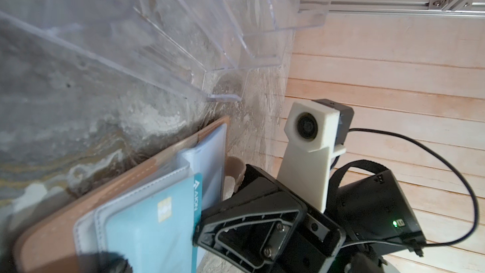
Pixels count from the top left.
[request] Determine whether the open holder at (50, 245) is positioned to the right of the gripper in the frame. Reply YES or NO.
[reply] NO
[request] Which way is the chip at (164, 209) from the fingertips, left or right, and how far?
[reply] Left: 1.5 in
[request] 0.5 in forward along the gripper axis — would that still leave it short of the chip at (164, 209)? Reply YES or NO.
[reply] YES
